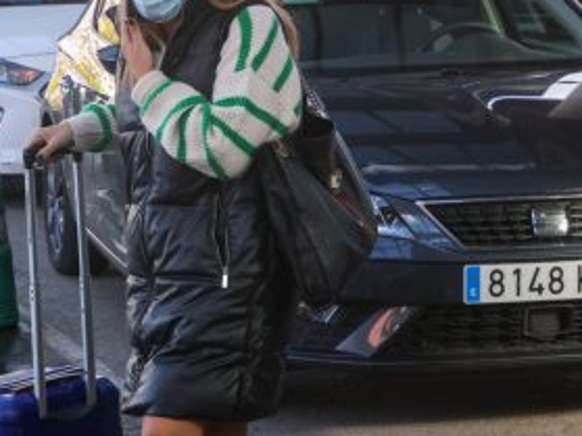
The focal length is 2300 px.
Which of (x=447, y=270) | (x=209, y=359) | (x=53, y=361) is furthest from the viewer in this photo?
(x=53, y=361)

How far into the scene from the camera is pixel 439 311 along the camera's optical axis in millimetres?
6949

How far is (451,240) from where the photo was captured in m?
6.96

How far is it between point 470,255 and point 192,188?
244cm

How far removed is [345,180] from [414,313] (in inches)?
87.8

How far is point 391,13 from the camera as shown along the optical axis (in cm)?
868

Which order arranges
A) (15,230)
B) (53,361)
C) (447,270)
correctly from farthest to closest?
1. (15,230)
2. (53,361)
3. (447,270)

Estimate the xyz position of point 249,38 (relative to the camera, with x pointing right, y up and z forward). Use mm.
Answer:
(-84, 359, 4603)

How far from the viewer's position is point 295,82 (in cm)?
465

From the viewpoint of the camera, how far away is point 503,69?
27.8 ft

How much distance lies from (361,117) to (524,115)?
0.56m

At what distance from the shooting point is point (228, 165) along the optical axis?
14.8 feet

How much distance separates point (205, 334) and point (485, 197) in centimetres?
255

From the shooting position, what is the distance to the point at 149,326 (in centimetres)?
470

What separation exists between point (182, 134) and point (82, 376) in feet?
2.39

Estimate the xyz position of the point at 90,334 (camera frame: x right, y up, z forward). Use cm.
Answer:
(-42, -25, 485)

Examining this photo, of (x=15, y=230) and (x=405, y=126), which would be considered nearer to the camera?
(x=405, y=126)

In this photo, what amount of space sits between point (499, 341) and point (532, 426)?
0.40 meters

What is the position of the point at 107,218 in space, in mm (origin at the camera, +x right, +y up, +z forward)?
(-690, 0, 8615)

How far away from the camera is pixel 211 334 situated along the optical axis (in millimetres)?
4622

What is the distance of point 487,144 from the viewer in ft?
24.3

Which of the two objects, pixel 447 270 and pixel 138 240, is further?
pixel 447 270

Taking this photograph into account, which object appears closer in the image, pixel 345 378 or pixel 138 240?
pixel 138 240
